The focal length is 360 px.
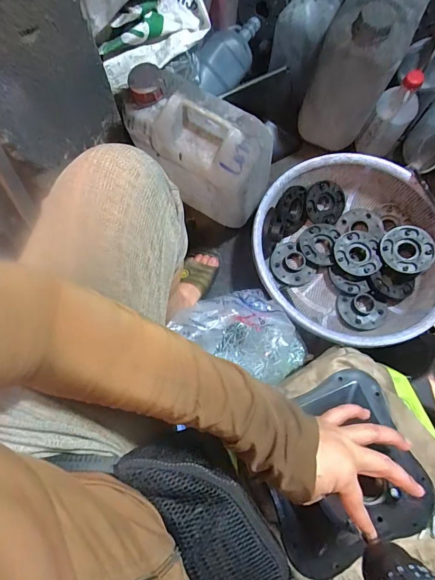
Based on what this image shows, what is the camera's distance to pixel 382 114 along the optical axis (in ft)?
2.344

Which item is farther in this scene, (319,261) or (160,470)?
(319,261)

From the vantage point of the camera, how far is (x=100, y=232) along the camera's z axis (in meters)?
0.321

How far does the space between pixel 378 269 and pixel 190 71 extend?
20.91 inches

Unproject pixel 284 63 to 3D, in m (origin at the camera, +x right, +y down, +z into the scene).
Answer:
(0.144, -0.483, 0.736)

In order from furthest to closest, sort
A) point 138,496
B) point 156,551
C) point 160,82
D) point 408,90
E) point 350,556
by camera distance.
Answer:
point 408,90 → point 160,82 → point 350,556 → point 138,496 → point 156,551

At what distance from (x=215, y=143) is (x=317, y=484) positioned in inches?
17.68

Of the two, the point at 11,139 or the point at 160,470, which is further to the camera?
the point at 11,139

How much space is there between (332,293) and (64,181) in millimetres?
592

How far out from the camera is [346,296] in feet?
2.476

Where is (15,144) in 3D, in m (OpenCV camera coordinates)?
(-0.270, -0.195, 0.463)

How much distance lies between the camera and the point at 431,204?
69.9cm

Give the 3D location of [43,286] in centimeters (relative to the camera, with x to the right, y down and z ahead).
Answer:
(-12.1, -0.3, 24.9)

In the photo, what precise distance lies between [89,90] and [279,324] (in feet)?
1.545

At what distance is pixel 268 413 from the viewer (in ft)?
1.003

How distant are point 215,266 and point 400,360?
382mm

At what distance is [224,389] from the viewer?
30.1 cm

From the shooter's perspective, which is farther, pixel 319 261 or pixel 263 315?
pixel 319 261

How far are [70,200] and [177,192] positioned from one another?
128 mm

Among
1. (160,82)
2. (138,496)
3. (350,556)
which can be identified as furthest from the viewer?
(160,82)

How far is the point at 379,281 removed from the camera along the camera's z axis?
73.5cm

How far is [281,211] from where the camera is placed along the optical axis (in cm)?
76.9

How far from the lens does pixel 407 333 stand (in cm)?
64.0
